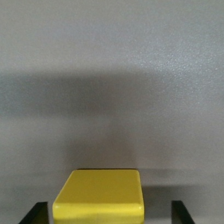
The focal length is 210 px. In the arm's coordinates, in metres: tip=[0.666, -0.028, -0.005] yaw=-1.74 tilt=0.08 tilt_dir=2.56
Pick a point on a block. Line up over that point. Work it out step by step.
Block: at (101, 199)
Spot straight below the gripper: (109, 205)
Gap right in the image ≈ -0.002 m
Gap up in the image ≈ 0.028 m
Image right, in the arm's axes = (cos(yaw), sin(yaw)) = (cos(-1.74), sin(-1.74)) = (-0.168, -0.986)
Image up, in the arm's axes = (-sin(yaw), cos(yaw)) = (0.986, -0.168)
Move = gap right × image right + gap up × image up = -0.002 × (-0.168, -0.986) + 0.028 × (0.986, -0.168) = (0.028, -0.003) m
Target = tip + move = (0.666, -0.028) + (0.028, -0.003) = (0.694, -0.031) m
Distance to move = √(0.028² + (-0.003)²) = 0.028 m
Lined up before moving (within 0.02 m)? 0.028 ≥ 0.02, so no
